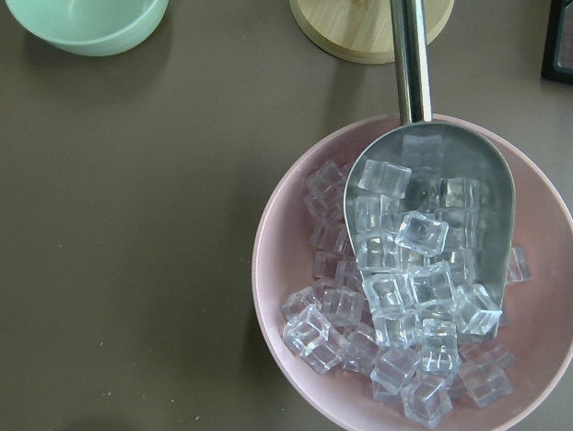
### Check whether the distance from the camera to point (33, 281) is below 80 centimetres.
yep

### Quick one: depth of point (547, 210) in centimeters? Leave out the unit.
27.3

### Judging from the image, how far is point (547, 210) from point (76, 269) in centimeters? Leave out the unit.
35.7

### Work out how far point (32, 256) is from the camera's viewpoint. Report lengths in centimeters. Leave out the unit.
35.9

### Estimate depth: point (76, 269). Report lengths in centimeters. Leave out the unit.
35.7

